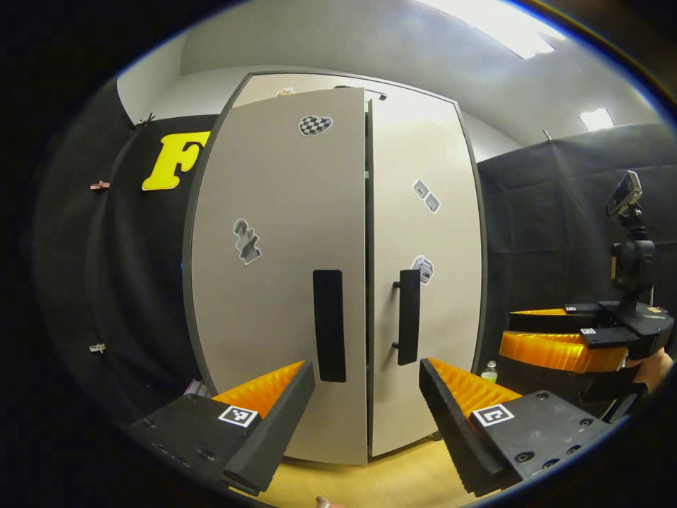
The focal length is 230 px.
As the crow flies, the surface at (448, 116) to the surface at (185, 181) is 946 millimetres.
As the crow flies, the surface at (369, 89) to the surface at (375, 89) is 16 millimetres.
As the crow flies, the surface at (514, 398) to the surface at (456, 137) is 557 millimetres.
